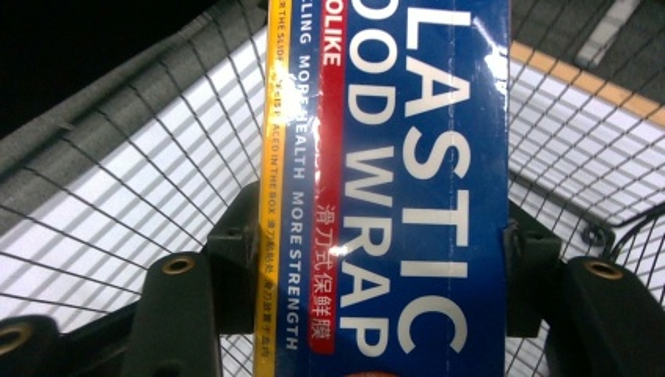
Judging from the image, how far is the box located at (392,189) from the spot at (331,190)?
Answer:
1 cm.
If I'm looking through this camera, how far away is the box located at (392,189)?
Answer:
6 cm.
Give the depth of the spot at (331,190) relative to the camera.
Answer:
6 cm.
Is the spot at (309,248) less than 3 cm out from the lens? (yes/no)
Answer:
No.
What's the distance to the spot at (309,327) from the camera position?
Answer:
6 cm.
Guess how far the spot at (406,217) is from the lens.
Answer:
6 cm.
